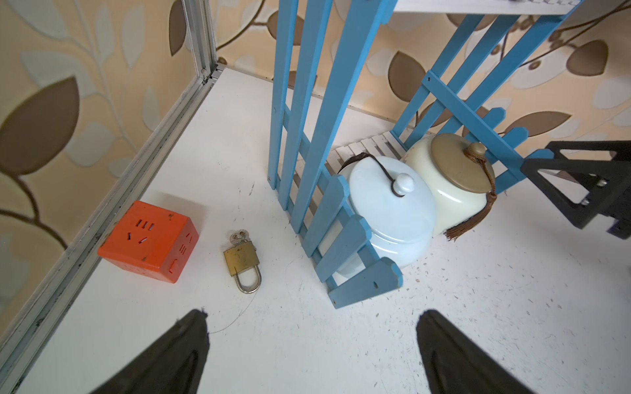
What's the along-axis gap between the gripper tips and the brass padlock? Answer in a sentence.
The gripper's remaining advance to be level with the brass padlock is 151 mm.
What's the lateral misalignment of the brass padlock relative to the jaws? Answer in a sentence.
The side offset from the fingertips to the brass padlock works out to 92 mm to the left.
Is the orange socket cube positioned less than 100 mm from the arm's fingertips?
no
